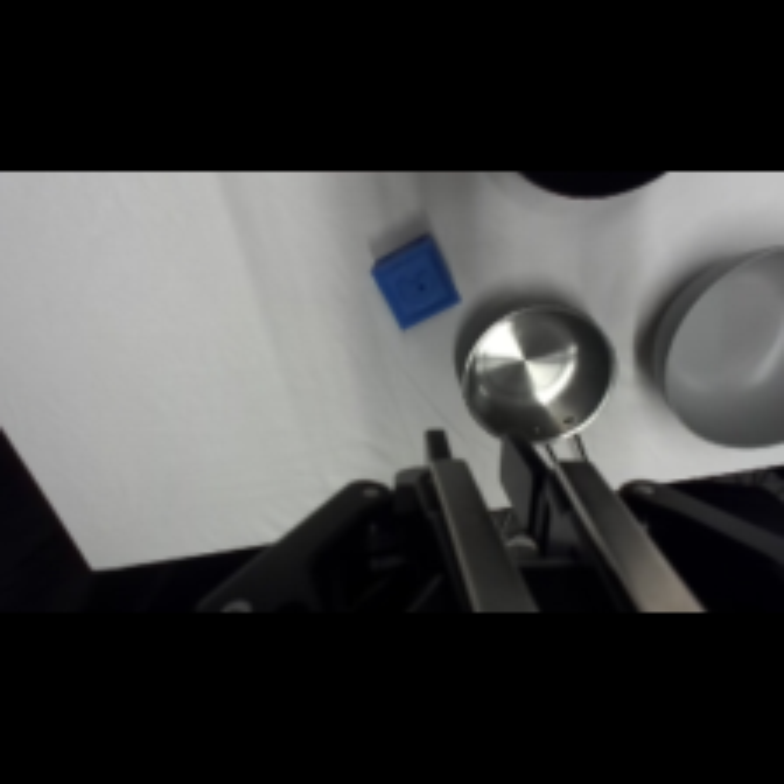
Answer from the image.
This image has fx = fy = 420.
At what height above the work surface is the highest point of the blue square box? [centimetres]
approximately 5 cm
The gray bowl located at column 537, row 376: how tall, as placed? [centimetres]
approximately 3 cm
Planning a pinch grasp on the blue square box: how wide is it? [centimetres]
approximately 5 cm
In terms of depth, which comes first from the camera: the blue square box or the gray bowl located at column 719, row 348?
the blue square box
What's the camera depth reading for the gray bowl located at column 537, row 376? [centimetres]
approximately 42 cm
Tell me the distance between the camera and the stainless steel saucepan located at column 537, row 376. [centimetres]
approximately 42 cm
